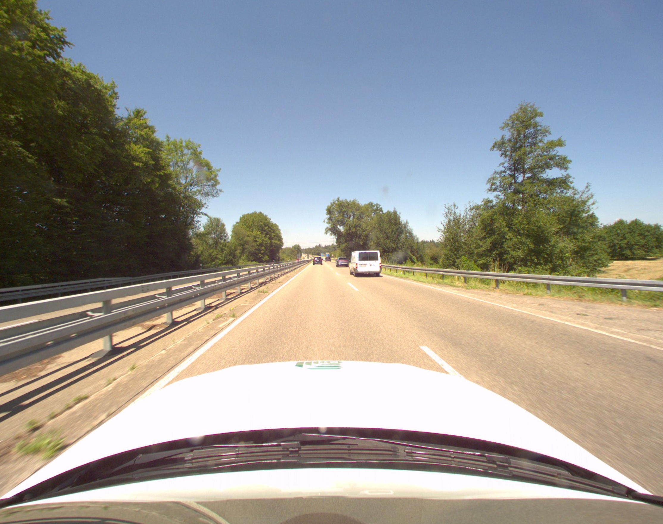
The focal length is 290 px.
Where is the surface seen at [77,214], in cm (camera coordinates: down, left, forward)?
(-312, 1693, 1817)

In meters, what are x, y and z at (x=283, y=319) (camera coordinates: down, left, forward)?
(1.41, 1.22, 7.15)

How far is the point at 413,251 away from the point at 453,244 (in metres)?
17.7

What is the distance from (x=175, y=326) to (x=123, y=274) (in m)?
20.9

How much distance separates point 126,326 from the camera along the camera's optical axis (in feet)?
15.1

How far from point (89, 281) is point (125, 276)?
353 cm

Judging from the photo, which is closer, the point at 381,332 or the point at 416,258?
the point at 381,332

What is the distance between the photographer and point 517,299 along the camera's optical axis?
34.5 ft

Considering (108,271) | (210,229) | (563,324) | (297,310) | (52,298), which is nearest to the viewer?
(563,324)

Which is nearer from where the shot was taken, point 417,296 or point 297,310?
point 297,310

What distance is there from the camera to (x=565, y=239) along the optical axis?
1906 centimetres

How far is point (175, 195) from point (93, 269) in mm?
10960

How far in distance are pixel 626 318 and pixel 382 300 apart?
5.96 metres

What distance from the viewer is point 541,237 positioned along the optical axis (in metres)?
18.7

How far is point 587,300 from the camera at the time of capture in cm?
982

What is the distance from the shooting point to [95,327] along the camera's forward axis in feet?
12.8

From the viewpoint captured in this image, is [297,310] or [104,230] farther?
[104,230]

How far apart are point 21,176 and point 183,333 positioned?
16.6 metres

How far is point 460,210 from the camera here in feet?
90.9

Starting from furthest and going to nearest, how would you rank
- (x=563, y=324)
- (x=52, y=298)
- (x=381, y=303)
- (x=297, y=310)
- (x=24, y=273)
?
(x=52, y=298) → (x=24, y=273) → (x=381, y=303) → (x=297, y=310) → (x=563, y=324)

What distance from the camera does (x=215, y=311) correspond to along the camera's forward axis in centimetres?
841

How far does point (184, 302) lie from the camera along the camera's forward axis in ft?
22.2

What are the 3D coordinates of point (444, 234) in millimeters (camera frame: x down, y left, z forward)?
(-2453, -9909, 26263)
